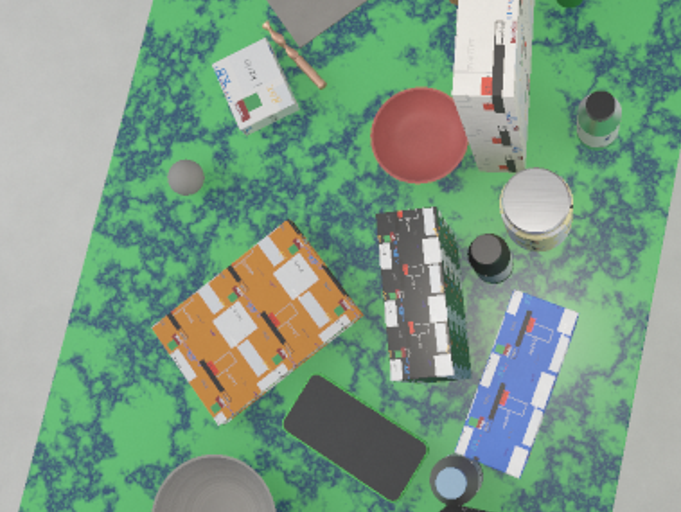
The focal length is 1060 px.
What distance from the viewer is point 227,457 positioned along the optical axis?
1171 millimetres

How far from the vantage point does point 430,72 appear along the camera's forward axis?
1.227 meters

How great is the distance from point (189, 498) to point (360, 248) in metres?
0.340

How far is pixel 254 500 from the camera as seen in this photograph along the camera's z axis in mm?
1197

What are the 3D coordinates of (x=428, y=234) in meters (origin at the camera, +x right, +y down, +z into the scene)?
(0.083, -0.020, 0.991)

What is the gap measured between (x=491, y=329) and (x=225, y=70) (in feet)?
1.423

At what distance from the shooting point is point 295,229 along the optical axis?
121.3cm

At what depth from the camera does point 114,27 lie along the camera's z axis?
2273mm

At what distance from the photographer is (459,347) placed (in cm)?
105.7

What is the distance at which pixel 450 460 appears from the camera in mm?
1088

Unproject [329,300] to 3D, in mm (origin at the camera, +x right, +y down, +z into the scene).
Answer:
(-12, 50, 1195)

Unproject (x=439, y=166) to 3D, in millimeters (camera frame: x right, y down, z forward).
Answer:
(113, -102, 1202)

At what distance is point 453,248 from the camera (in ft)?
3.724

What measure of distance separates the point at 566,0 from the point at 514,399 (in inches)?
19.14

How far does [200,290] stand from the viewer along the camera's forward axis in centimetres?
122.7
